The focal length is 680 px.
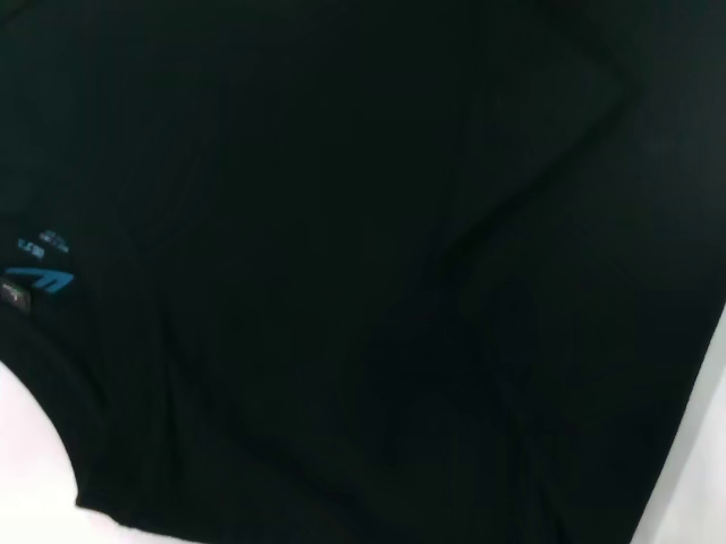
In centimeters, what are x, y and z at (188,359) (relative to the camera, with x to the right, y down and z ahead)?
(-7.2, 3.4, 27.3)

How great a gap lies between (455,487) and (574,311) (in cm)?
7.0

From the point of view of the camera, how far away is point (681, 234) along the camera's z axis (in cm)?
21.0

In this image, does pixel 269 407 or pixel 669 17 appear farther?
pixel 269 407

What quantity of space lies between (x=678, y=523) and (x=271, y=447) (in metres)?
0.137

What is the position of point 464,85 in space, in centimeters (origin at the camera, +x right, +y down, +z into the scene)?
(3.3, -6.6, 24.2)

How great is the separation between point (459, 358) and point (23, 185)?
0.221 m

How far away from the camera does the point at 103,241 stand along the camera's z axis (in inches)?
11.74

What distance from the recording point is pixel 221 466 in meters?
0.262

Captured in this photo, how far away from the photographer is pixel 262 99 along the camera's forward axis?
0.275 meters

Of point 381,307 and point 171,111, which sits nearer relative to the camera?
point 381,307

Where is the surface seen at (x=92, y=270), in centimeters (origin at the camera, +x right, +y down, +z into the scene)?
(-12.0, -0.1, 29.9)

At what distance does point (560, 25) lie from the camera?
9.10 inches

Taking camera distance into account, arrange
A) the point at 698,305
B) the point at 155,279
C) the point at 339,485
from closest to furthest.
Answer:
the point at 698,305
the point at 339,485
the point at 155,279

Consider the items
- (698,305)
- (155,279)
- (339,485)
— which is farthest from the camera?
(155,279)

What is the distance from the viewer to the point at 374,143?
25.3 cm

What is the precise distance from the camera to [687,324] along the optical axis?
20.6cm

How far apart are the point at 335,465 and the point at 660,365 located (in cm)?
11.3

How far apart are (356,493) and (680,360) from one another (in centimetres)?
11.4

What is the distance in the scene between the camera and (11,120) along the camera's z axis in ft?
1.078

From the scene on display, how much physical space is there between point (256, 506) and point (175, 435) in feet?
0.146

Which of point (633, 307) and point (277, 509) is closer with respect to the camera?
point (633, 307)

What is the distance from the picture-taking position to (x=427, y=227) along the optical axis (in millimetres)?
241
